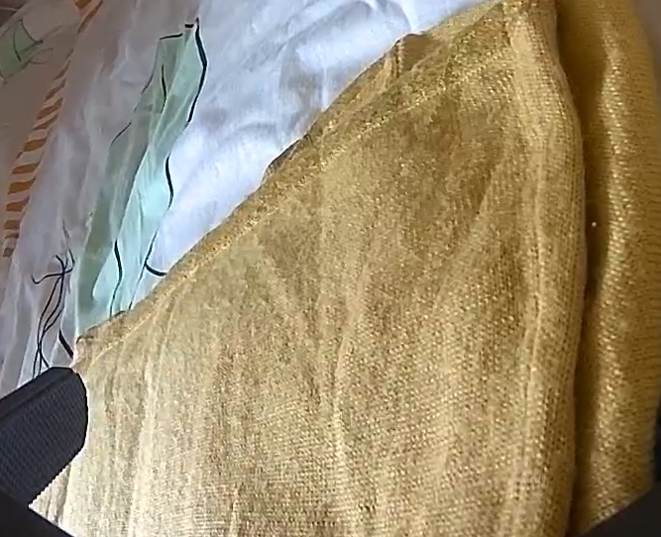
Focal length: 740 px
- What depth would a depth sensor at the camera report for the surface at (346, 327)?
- 17.4 centimeters
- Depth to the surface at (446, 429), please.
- 13.3 centimeters
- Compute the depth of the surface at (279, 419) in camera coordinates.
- 18.3 centimeters
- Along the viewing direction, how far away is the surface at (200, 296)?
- 25.4 centimeters
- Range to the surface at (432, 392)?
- 14.0 centimeters
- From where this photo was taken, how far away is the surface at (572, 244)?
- 11.8 centimeters
